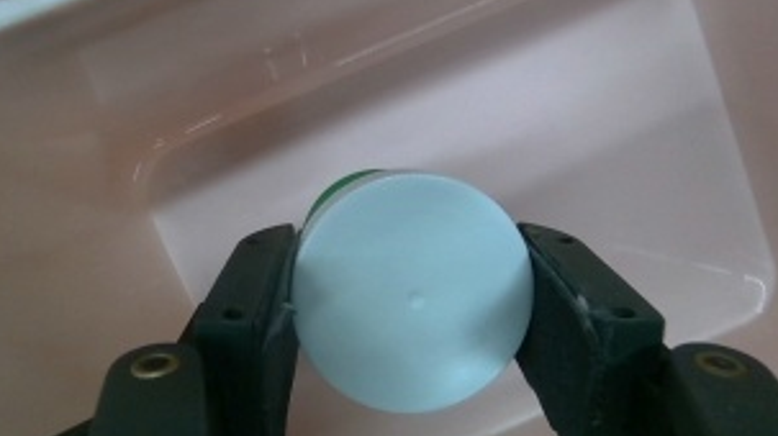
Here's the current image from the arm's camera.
Input: Grasp planning: width of the bottle seen at x=406, y=293?
Output: About 40 mm.
Input: What's the depth to the bottle seen at x=406, y=293?
Output: About 91 mm.
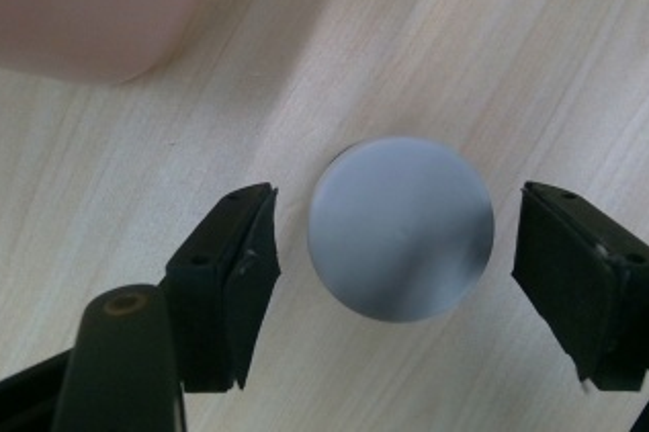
Input: Grasp planning: width of the small round grey-white container seen at x=398, y=228?
Output: About 39 mm.
Input: What's the depth to the small round grey-white container seen at x=398, y=228?
Output: About 91 mm.
